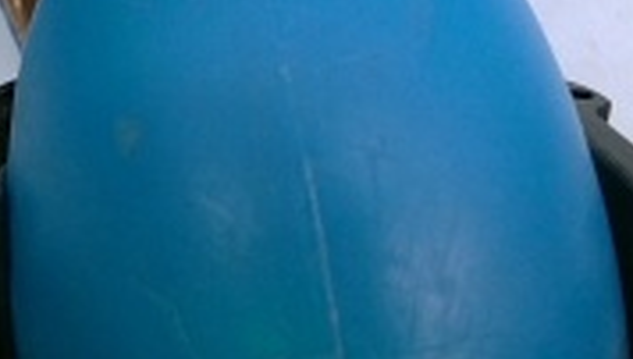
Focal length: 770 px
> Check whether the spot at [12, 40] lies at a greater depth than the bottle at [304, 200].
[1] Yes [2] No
[1] Yes
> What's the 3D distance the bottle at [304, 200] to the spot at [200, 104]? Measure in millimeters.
13 mm
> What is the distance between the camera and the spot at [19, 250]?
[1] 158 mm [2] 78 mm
[2] 78 mm
